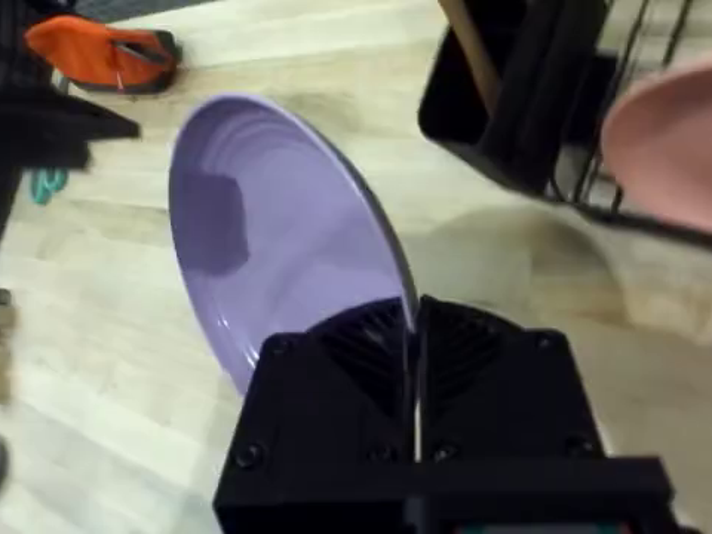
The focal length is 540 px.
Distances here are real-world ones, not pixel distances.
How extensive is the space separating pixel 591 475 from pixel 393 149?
0.420 m

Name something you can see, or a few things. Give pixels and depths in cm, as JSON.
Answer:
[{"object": "black utensil cup", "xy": [505, 89], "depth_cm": 29.2}]

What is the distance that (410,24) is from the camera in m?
0.511

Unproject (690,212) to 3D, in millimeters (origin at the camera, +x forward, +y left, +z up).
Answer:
(308, -200, 33)

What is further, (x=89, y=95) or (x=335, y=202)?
(x=89, y=95)

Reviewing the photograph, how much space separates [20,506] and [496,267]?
2.197ft

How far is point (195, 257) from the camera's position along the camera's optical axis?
260 mm

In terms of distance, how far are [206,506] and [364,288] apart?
414mm

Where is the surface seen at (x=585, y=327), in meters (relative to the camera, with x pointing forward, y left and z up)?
(0.369, -0.161, -0.042)

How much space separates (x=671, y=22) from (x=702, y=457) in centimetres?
29.6

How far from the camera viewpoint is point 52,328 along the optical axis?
29.91 inches

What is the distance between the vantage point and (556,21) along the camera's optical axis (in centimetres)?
31.2

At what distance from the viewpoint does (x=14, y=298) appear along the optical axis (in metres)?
0.834

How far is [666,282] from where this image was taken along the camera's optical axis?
0.344 m

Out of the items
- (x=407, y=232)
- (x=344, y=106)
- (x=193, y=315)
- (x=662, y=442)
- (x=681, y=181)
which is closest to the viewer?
(x=681, y=181)

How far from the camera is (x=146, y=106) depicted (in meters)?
0.746

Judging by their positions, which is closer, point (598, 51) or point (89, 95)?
point (598, 51)

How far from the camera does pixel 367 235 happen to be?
21.4cm
